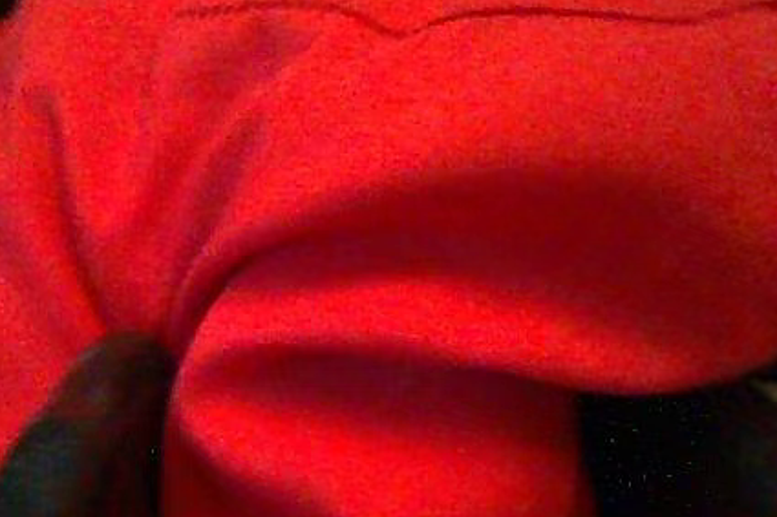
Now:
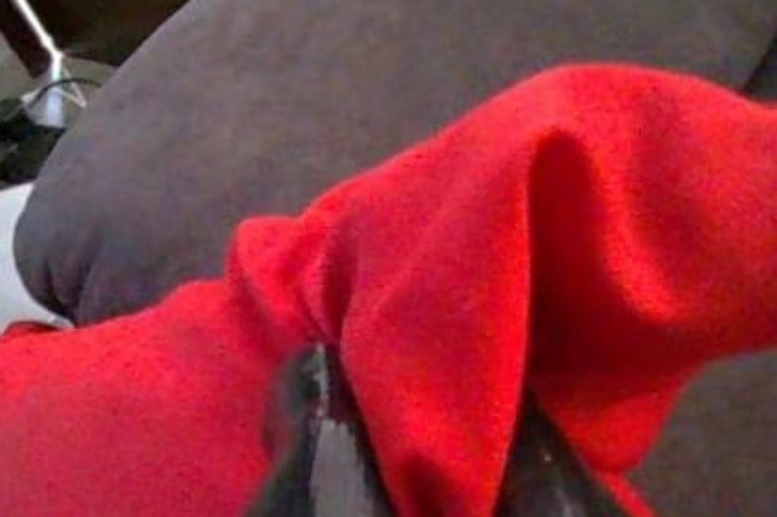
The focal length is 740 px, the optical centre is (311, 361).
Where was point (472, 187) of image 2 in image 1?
moved
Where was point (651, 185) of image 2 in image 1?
moved
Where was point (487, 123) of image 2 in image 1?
moved
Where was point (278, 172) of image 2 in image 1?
out of view
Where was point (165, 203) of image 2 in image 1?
out of view
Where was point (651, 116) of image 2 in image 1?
moved
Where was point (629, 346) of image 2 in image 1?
on the gripper
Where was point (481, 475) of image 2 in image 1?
moved
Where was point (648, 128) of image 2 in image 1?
moved
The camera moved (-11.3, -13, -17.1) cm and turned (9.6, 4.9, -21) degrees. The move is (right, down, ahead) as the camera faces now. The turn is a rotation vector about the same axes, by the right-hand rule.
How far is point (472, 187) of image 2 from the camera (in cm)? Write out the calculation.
Same point in image 1: it moved, so can't triangulate
Depth ≈ 6.6 cm
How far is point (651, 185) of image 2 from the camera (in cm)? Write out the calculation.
Same point in image 1: it moved, so can't triangulate
Depth ≈ 6.8 cm
